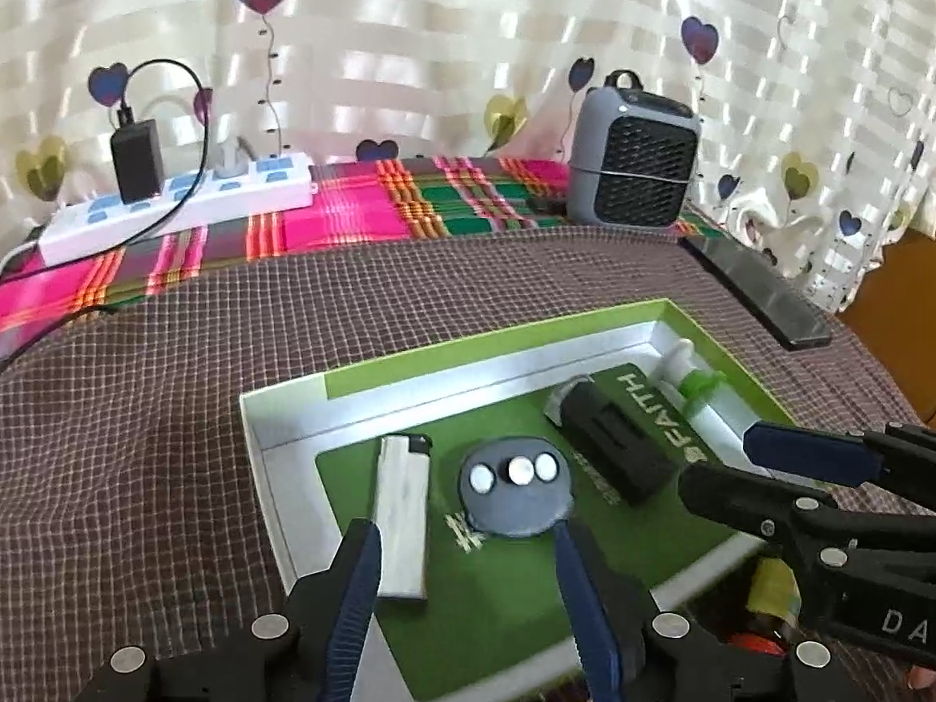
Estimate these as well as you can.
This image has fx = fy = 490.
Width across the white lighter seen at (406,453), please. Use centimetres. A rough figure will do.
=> That'd be about 2 cm.
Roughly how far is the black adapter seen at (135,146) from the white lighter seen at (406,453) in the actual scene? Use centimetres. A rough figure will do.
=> ~35 cm
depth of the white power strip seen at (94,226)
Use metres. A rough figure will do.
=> 0.30 m, roughly.
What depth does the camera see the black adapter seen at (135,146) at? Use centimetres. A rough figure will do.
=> Close to 29 cm.
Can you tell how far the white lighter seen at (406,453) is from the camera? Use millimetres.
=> It's about 204 mm away.
